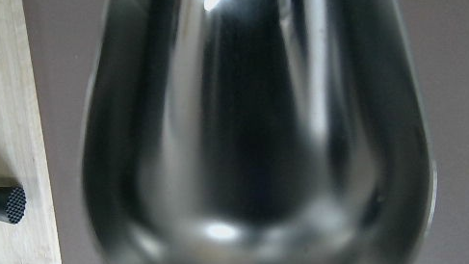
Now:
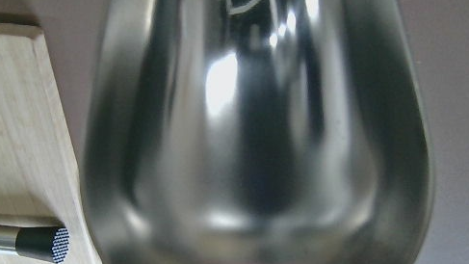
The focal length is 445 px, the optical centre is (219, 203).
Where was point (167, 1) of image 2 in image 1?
out of view
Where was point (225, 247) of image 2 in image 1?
moved
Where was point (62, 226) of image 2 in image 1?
[19, 187]
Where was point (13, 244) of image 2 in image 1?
out of view
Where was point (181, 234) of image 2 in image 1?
moved
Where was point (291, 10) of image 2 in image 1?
out of view
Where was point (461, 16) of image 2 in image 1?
out of view
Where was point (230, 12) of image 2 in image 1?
out of view
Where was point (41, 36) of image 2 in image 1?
out of view
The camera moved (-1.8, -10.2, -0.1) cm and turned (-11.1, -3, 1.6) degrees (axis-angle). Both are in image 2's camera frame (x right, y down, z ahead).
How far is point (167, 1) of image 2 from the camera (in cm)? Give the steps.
Same point in image 1: out of view, so can't triangulate
Estimated depth ≈ 13.9 cm
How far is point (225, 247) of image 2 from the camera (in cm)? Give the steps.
Same point in image 1: it moved, so can't triangulate
Estimated depth ≈ 9.8 cm
